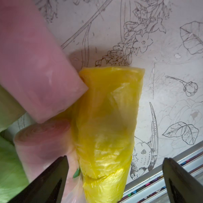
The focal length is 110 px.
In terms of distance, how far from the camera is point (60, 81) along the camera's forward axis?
87 mm

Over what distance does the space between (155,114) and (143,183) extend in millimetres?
124

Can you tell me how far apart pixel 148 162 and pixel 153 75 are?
0.435 ft

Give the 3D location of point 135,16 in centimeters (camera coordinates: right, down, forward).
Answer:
(3.6, -8.3, 11.3)

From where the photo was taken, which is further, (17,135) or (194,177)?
(194,177)

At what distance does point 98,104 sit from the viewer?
0.314 feet

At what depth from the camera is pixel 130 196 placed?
0.20m

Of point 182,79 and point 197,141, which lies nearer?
point 182,79

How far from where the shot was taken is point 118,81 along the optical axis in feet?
0.30

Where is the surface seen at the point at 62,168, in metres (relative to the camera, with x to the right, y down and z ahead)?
(-0.029, 0.047, 0.092)

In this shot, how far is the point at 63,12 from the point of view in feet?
0.36

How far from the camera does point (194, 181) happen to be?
61 millimetres

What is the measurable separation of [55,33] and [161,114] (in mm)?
157

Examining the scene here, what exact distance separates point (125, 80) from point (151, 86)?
0.217ft

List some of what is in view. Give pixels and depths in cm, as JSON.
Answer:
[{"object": "yellow roll", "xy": [108, 114], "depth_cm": 9.7}, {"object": "pink roll", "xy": [20, 61], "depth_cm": 8.2}]

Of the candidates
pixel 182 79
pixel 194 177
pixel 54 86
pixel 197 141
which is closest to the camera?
pixel 54 86

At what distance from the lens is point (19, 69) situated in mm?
83

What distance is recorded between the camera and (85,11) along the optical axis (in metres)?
0.11
